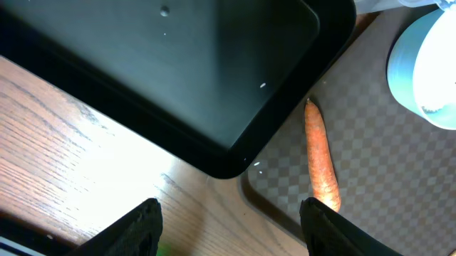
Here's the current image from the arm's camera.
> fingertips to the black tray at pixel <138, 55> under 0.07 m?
no
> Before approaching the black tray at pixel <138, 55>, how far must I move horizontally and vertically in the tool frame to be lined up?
left by 0.081 m, up by 0.040 m
